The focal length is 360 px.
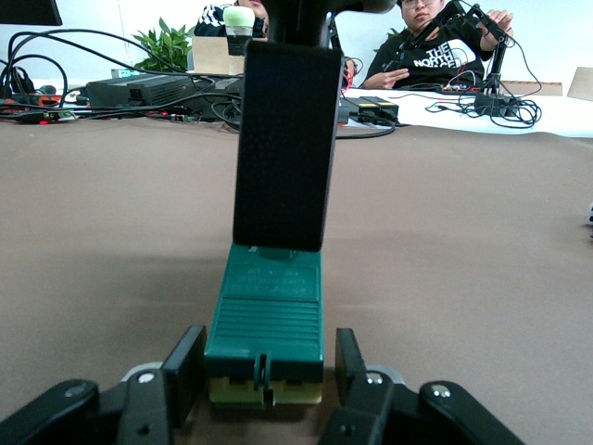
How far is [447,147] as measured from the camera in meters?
0.511

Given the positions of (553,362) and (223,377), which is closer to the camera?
(223,377)

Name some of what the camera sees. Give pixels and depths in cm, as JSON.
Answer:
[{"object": "load switch", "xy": [267, 311], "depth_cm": 14.1}]

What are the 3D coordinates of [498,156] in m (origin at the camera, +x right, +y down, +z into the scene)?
(0.267, -0.095, 0.478)

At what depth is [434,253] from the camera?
9.85 inches

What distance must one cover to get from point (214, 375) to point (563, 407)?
14.0 centimetres

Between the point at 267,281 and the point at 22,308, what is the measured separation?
0.138 m

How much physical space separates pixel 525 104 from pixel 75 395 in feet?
3.152

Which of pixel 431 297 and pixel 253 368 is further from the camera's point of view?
pixel 431 297

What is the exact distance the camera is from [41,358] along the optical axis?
15.9 cm

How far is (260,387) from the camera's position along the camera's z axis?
0.136 meters

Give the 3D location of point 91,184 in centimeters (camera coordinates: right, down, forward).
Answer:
(-20.3, -4.2, 34.8)

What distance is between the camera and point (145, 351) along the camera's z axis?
16.4 cm

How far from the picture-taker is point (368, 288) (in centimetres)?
21.2

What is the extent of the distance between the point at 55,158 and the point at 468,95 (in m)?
1.011

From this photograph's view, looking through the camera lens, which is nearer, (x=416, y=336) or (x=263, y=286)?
(x=263, y=286)

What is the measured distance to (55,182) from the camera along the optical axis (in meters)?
0.350

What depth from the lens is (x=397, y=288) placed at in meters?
0.212
